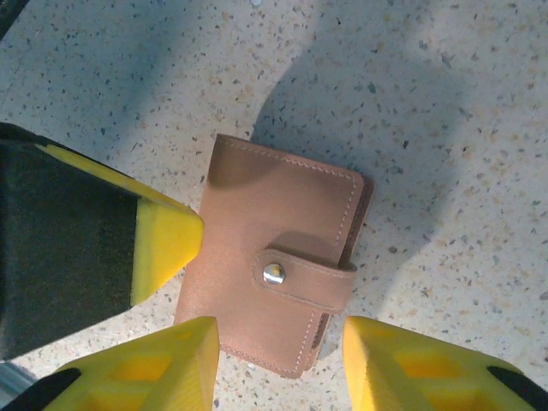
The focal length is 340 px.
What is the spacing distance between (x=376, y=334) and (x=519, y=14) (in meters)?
0.139

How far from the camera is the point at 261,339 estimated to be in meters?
0.159

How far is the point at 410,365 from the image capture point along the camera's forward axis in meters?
0.071

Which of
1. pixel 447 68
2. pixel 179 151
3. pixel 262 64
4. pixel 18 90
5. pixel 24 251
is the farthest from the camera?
pixel 18 90

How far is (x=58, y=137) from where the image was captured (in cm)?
21.2

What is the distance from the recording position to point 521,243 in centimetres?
13.9

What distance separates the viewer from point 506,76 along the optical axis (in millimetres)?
134

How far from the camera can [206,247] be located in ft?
0.528

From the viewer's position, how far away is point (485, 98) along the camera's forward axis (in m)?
0.137

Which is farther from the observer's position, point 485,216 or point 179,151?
point 179,151

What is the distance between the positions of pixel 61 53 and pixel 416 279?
0.789ft

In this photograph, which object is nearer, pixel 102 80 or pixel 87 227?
pixel 87 227

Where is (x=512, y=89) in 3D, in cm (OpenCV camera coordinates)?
(9.6, -4.8, 13.4)

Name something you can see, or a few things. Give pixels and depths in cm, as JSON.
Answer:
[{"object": "card holder", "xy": [278, 283], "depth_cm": 15.0}]

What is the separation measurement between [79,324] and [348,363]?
0.256ft

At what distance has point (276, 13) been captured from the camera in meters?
0.160

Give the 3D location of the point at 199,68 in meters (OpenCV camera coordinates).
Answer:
(-0.040, -0.074, 0.176)

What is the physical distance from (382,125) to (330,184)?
0.124 ft
